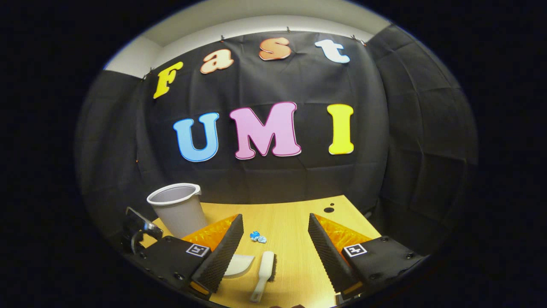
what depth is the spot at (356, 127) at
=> From the look of it, the spot at (356, 127) is 69.0 cm from the camera.
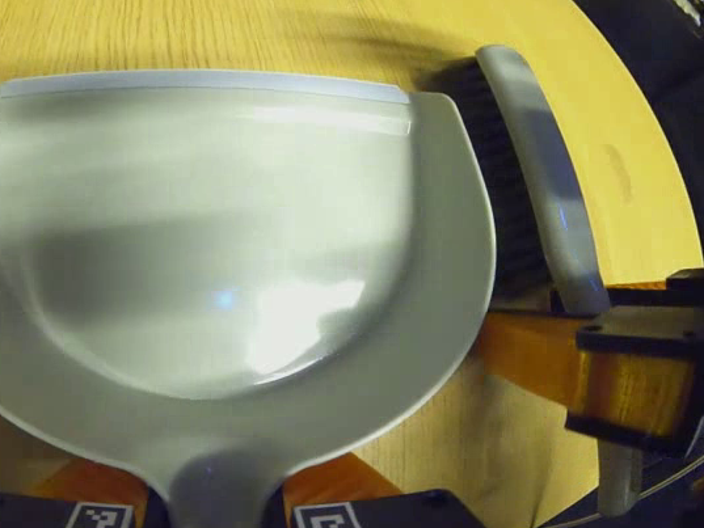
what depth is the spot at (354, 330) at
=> From the look of it, the spot at (354, 330) is 14.5 cm from the camera.
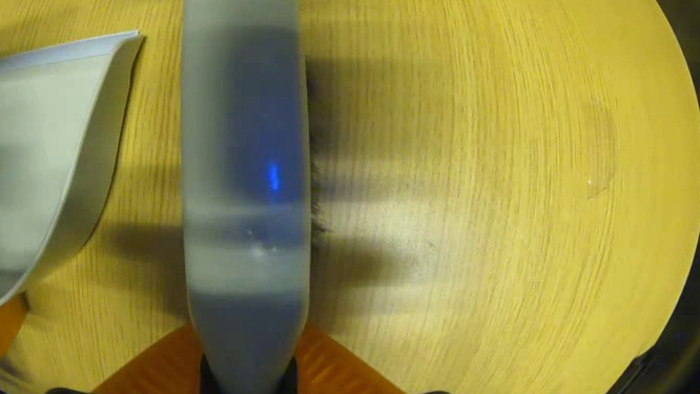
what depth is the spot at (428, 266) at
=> From the look of it, the spot at (428, 266) is 14.9 cm from the camera.
